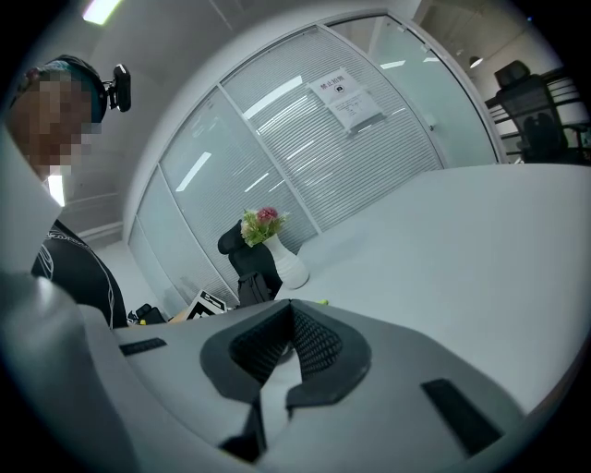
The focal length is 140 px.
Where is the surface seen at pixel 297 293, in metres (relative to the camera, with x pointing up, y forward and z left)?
(-0.207, 0.452, -0.011)

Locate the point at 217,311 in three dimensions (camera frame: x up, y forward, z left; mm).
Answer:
(-128, 191, 124)

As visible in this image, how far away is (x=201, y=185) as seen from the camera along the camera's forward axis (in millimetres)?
1099

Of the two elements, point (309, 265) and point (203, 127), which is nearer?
point (309, 265)

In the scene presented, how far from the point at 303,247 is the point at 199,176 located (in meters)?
1.128

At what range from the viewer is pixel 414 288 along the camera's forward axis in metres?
0.197

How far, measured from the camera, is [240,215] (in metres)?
1.099

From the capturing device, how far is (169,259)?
1.459 meters

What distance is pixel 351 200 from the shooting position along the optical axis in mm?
907

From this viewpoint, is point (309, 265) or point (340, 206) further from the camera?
point (340, 206)

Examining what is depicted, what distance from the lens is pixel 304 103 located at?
786 millimetres

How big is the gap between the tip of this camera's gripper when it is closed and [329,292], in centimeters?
29.1

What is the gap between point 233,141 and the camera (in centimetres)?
95.1

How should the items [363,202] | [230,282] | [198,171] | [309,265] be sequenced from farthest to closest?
[230,282] → [198,171] → [363,202] → [309,265]

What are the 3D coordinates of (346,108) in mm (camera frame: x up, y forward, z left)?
(853, 736, -358)

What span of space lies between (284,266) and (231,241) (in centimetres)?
70.7

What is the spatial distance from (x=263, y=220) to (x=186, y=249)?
4.744ft

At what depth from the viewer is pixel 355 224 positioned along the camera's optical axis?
73.0 cm

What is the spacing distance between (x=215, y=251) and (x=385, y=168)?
159.0 cm

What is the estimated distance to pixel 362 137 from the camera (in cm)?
78.1

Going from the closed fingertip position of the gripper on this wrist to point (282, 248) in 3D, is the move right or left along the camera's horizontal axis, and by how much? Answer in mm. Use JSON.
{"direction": "left", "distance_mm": 37}

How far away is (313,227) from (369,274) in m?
0.710

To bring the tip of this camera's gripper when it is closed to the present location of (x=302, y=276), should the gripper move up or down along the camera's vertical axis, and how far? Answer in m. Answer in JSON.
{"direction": "down", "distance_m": 0.103}

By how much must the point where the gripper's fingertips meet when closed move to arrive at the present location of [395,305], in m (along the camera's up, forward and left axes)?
(-0.075, 0.091, -0.185)

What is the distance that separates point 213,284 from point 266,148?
145.2 cm

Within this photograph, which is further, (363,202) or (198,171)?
(198,171)

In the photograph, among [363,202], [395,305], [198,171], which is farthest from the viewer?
[198,171]
